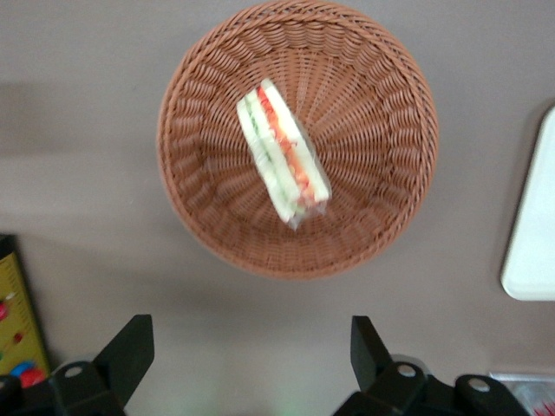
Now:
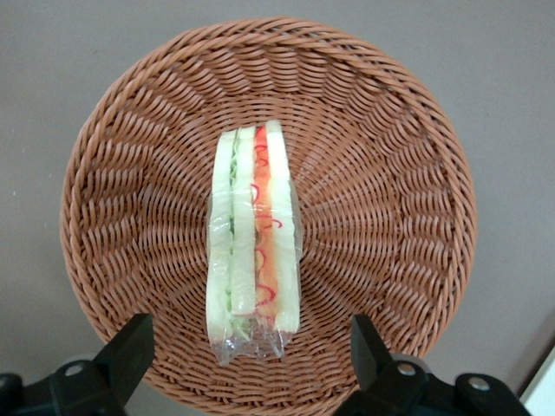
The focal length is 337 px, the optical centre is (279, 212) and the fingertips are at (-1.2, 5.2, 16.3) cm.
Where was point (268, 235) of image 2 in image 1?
[291, 153]
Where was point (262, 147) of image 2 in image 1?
[265, 101]
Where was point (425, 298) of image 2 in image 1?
[415, 150]
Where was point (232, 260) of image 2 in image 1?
[277, 175]
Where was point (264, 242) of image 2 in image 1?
[291, 157]
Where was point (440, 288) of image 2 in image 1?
[421, 139]
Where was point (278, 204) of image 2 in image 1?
[290, 132]
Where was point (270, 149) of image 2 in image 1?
[271, 100]
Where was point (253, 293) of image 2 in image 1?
[296, 187]
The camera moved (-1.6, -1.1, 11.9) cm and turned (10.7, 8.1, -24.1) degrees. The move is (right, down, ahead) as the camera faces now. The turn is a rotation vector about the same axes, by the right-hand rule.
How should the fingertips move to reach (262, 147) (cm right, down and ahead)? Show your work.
Same point in image 1: (265, 101)
Lens distortion: small, but the point shifts too little to triangulate reliably
Depth by eye ≈ 21.4 cm
Right of the camera = (x - centre x) · depth / focal length = (262 - 279) · 21.4 / 337 = -1.1 cm
Down from the camera = (y - centre y) · depth / focal length = (147 - 212) · 21.4 / 337 = -4.1 cm
From the fingertips = (right, down, depth) - fingertips = (-1.1, -4.1, 21.4) - (-1.2, 5.2, 16.3) = (0.1, -9.3, 5.1) cm
Between the fingers? no
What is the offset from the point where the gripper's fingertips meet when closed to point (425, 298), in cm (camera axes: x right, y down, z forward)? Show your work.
Same point in image 1: (415, 150)
Lens distortion: small
Corrected for the turn = (415, 150) rotated by (-10.7, -8.1, 24.1) degrees = (363, 261)
Shift in x = 363 - 425 = -62 px
Pixels from centre = 363 - 279 = 84 px
Depth = (focal length · move right - pixels from centre · move ahead) / shift = (337 · (-1.6) - 84 · 11.9) / (-62) = (-539.2 - 999.6) / (-62) = -1538.8 / (-62) = 24.8 cm
Right of the camera = (x - centre x) · depth / focal length = (425 - 279) · 24.8 / 337 = 10.7 cm
Down from the camera = (y - centre y) · depth / focal length = (298 - 212) · 24.8 / 337 = 6.3 cm
From the fingertips = (right, down, depth) - fingertips = (10.7, 6.3, 24.8) - (-1.2, 5.2, 16.3) = (11.9, 1.1, 8.5) cm
Between the fingers? no
